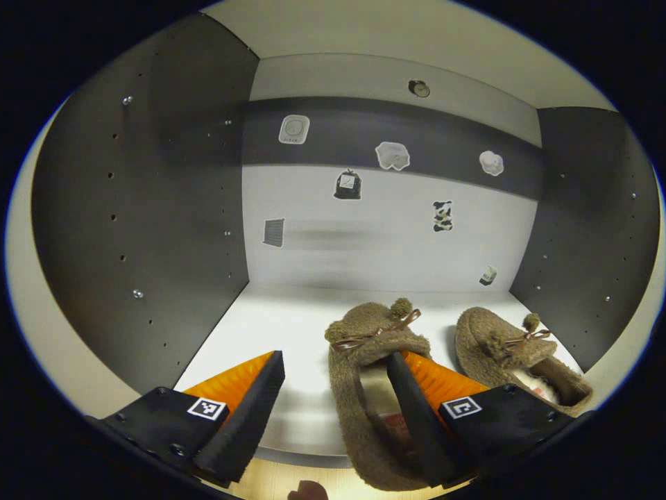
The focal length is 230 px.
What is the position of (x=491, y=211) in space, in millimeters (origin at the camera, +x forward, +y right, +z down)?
(287, 255, -72)

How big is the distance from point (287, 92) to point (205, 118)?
0.421 ft

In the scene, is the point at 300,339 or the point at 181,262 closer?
the point at 181,262

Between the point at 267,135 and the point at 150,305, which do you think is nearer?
the point at 150,305

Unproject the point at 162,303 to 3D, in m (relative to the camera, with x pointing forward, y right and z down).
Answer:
(0.143, -0.145, 0.051)

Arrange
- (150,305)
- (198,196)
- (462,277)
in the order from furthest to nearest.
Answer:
(462,277) → (198,196) → (150,305)

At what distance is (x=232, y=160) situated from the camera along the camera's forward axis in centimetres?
23.8

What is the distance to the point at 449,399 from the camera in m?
0.069

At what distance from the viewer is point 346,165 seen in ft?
0.892

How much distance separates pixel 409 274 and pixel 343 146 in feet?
0.821

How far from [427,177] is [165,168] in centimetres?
30.2

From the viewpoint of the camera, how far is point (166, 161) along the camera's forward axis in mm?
126

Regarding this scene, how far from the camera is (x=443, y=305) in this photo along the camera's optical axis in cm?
34.3

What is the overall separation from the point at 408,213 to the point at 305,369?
267 millimetres

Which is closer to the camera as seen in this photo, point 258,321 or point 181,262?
point 181,262

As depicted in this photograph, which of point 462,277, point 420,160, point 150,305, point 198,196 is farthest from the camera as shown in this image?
point 462,277

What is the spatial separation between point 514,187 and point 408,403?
37.9 centimetres

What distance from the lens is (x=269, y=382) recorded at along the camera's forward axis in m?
0.104

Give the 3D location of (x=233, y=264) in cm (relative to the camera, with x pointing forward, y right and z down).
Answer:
(29.1, -14.1, 2.3)

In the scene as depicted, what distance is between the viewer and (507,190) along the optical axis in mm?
267

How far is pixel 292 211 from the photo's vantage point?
12.14 inches

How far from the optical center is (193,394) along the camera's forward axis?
7.0cm

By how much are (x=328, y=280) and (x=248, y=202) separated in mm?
194
